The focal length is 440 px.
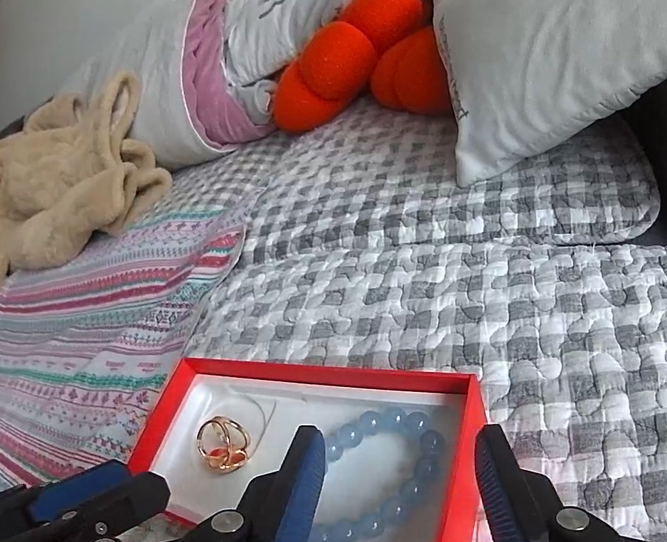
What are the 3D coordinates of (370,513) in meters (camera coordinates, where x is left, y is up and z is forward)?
(-0.012, -0.097, 0.156)

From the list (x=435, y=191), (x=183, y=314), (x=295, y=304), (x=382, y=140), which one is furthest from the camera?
(x=382, y=140)

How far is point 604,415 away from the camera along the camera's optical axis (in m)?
0.180

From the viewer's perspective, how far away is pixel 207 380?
0.840 ft

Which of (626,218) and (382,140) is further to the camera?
(382,140)

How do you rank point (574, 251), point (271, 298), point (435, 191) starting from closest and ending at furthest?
1. point (574, 251)
2. point (271, 298)
3. point (435, 191)

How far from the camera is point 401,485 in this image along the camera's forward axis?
0.160 meters

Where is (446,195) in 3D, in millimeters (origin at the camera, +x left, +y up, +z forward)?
(-107, 74, 407)

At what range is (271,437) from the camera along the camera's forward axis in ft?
0.706

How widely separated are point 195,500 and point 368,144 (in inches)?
19.65

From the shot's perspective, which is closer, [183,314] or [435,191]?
[435,191]

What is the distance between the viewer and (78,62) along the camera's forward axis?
3.550ft

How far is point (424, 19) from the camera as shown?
2.046ft

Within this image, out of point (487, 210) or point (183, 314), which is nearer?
point (487, 210)

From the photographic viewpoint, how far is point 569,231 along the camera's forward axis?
1.054 feet

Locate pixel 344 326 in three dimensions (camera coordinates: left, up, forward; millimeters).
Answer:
(-8, -39, 308)

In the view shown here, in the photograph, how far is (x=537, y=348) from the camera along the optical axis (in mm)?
229

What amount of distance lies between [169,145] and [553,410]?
85.1cm

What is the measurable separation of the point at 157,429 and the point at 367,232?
0.262m

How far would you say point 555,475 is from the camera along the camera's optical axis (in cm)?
17.0

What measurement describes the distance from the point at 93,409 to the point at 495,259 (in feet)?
1.487

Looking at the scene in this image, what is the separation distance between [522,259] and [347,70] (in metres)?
0.460

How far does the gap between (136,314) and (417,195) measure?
409 mm
